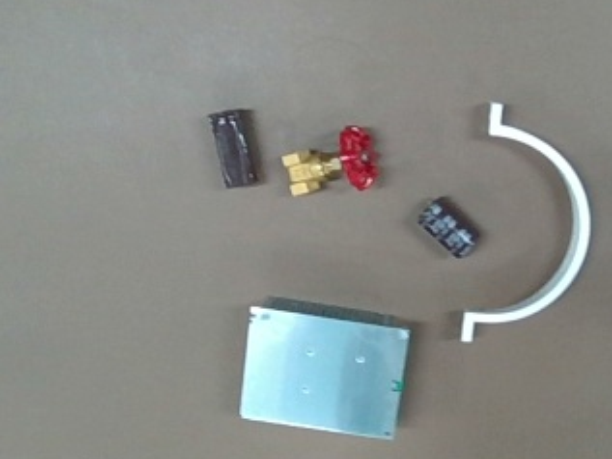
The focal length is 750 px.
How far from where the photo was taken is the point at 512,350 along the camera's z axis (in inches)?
24.92

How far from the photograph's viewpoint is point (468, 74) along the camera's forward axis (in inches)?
23.58

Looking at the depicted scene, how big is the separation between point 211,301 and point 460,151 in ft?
0.82

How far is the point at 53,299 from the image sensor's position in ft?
2.25

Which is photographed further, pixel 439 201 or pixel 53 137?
pixel 53 137

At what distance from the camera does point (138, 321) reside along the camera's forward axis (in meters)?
0.68

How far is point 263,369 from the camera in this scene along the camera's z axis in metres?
0.63

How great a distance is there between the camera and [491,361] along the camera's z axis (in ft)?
2.09

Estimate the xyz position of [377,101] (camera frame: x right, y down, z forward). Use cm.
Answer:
(6.0, -10.6, 61.4)

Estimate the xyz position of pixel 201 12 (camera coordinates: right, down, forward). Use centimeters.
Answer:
(-8.3, -17.7, 62.2)

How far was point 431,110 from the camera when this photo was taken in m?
0.61

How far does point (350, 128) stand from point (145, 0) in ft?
0.66

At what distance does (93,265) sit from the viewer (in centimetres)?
67.4

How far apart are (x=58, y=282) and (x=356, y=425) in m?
0.29

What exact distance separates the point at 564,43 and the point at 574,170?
104mm

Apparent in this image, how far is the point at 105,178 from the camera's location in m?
0.66

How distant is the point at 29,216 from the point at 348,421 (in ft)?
1.07

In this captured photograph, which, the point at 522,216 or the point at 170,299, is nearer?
the point at 522,216

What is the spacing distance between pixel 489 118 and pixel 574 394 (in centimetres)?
25.5

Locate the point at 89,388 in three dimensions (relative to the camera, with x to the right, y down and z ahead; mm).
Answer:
(-191, 143, 694)
